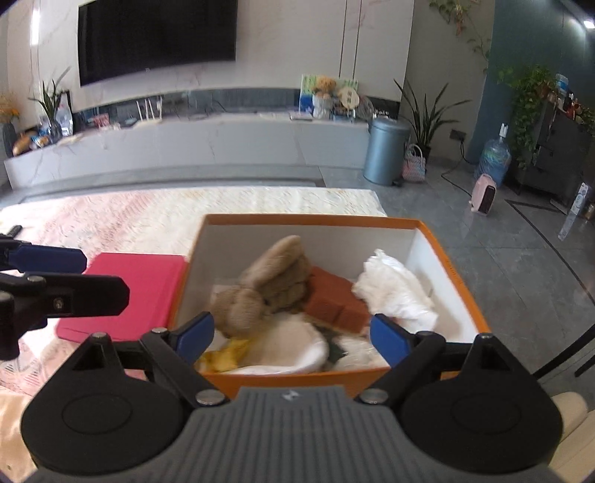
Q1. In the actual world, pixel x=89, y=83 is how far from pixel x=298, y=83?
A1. 1.53 meters

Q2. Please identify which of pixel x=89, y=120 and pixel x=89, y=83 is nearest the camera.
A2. pixel x=89, y=83

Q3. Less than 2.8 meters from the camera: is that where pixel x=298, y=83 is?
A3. yes

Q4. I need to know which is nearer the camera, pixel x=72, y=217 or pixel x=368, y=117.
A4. pixel x=72, y=217

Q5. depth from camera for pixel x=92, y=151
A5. 1.49 meters

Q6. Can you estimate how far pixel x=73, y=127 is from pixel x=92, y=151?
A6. 0.48 meters

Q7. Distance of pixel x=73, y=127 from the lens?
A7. 1.55 meters

